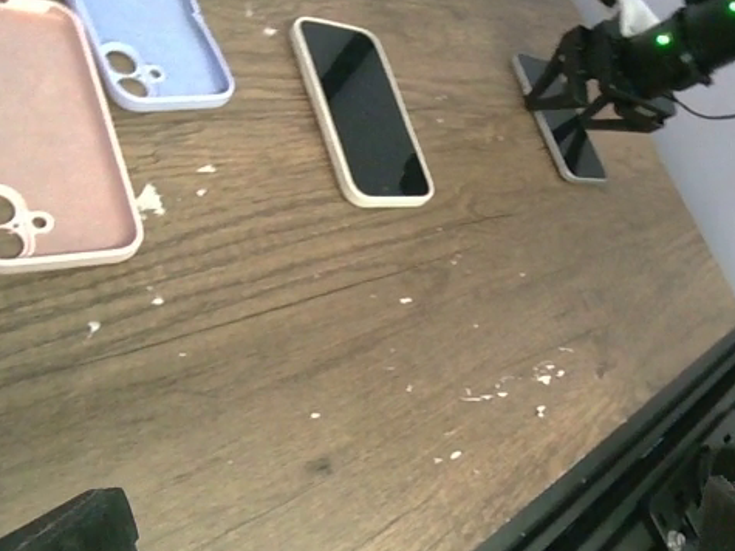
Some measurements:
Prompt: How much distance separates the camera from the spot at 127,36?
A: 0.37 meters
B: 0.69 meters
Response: A

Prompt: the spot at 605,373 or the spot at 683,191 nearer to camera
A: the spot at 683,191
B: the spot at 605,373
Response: B

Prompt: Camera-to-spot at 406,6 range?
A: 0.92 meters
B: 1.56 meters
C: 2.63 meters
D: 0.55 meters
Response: D

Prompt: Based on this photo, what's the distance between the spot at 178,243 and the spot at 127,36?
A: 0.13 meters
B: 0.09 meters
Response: A

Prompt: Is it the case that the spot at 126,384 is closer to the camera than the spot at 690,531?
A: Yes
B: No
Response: A

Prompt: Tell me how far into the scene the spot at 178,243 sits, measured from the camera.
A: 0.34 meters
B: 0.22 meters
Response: A

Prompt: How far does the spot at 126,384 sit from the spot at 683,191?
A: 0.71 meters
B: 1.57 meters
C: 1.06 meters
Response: A

